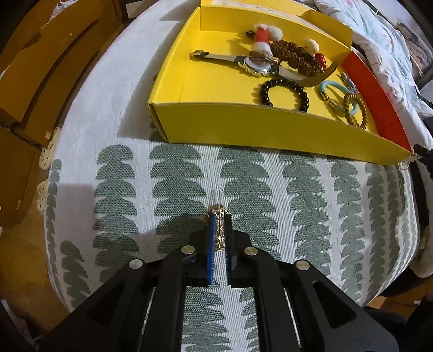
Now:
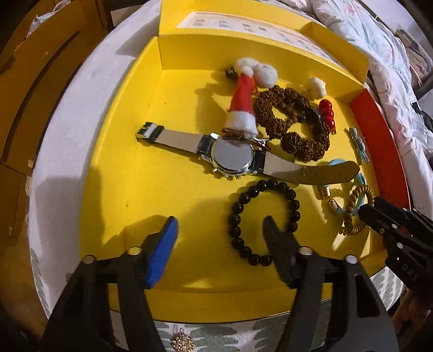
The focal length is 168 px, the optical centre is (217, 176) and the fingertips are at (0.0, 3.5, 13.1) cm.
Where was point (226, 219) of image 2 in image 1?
[257, 94]
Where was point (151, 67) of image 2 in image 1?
[195, 25]
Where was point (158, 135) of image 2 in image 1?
[205, 55]
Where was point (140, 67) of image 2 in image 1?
[192, 21]
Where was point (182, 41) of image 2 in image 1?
[216, 11]
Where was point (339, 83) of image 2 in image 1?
[330, 47]
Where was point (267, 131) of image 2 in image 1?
[278, 57]
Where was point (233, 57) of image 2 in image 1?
[251, 24]
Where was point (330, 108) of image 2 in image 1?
[322, 57]
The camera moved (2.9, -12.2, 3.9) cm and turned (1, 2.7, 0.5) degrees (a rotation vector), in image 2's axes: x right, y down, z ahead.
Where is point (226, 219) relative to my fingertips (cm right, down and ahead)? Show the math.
Same point in image 1: (257, 94)
Lens distortion: too large to triangulate
Estimated depth ≈ 13.0 cm
Right of the camera = (x - centre x) * depth / focal length = (226 - 217) * 13.0 / 168 = 0.7 cm
Down from the camera = (y - centre y) * depth / focal length = (219 - 176) * 13.0 / 168 = 3.3 cm
From the fingertips = (right, down, depth) - fingertips = (0.7, 3.3, 13.0) - (0.0, 3.5, 13.1) = (0.7, -0.2, -0.1) cm
Between the fingers? yes
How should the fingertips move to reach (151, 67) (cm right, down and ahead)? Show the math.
Same point in image 1: (195, 25)
Lens distortion: too large to triangulate
Estimated depth ≈ 14.6 cm
Right of the camera ≈ -7.3 cm
Down from the camera ≈ -12.0 cm
From the fingertips = (right, down, depth) - fingertips = (-7.3, -12.0, 14.6) - (0.0, 3.5, 13.1) = (-7.3, -15.5, 1.5) cm
Between the fingers? no
